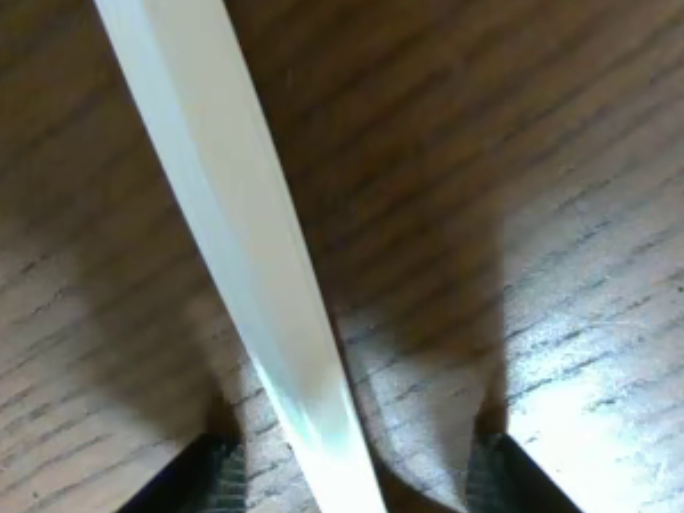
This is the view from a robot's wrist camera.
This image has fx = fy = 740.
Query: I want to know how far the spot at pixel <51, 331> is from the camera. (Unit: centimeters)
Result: 8.8 centimeters
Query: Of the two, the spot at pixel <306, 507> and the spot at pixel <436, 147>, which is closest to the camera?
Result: the spot at pixel <436, 147>
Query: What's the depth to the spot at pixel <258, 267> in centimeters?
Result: 8.1 centimeters
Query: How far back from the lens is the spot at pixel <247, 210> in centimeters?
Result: 7.8 centimeters
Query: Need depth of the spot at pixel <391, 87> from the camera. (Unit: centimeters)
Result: 7.2 centimeters
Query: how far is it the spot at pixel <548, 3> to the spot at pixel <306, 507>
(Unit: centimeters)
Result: 7.0 centimeters
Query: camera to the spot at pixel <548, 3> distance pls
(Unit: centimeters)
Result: 6.8 centimeters
